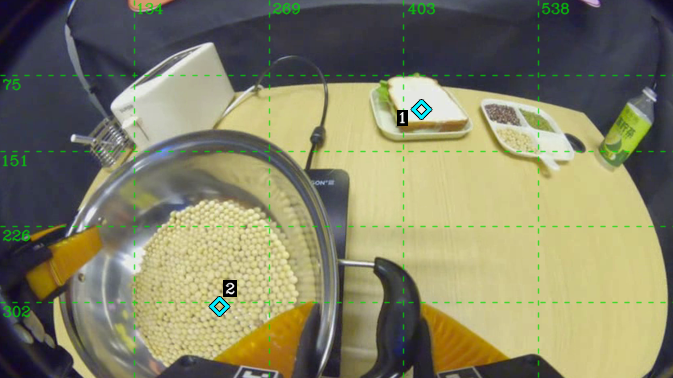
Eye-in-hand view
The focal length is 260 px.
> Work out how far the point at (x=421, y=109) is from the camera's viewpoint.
35.6 centimetres.
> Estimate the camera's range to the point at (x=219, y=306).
17.5 centimetres.
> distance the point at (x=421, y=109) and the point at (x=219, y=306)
37.6 centimetres.
